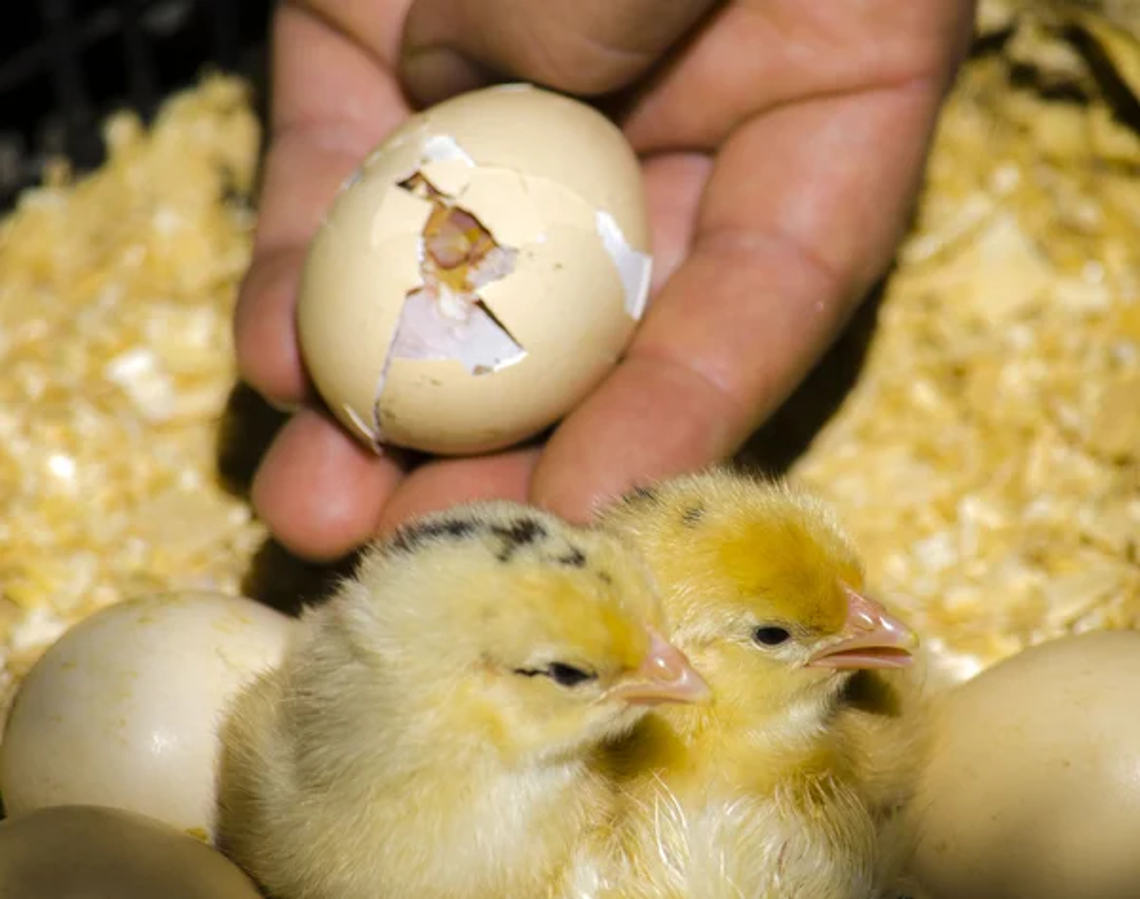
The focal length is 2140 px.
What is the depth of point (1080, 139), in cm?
35.3
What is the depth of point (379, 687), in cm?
23.1
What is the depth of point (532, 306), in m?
0.264
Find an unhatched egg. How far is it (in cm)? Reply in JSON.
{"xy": [477, 272], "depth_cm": 26.4}
